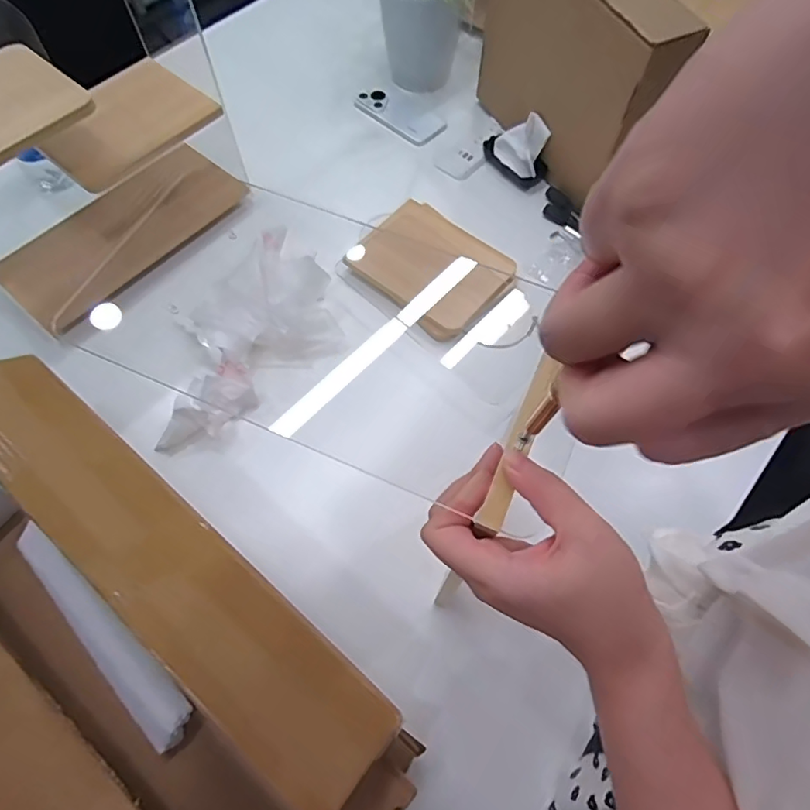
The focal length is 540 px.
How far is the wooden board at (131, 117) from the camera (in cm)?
65.4
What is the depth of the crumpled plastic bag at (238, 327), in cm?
65.3
